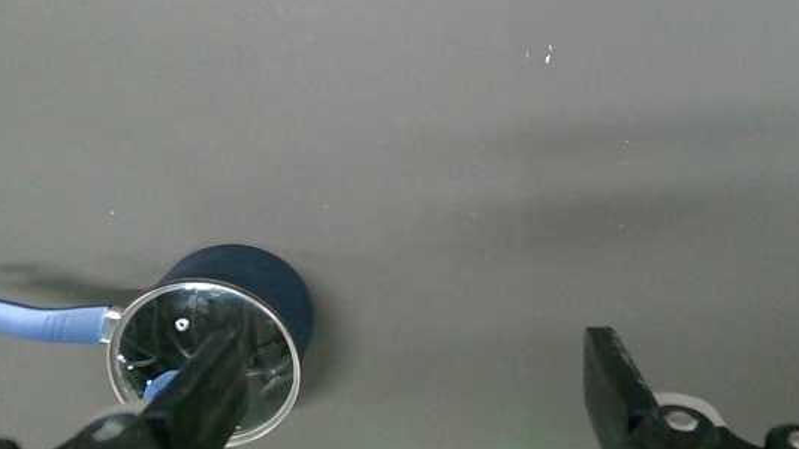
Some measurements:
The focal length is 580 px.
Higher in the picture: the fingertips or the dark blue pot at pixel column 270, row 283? the dark blue pot at pixel column 270, row 283
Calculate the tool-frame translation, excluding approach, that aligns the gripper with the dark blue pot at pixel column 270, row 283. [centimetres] left by 16.3 cm / down by 10.0 cm
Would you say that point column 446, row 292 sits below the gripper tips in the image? no
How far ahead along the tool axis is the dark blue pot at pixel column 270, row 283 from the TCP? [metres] 0.374 m
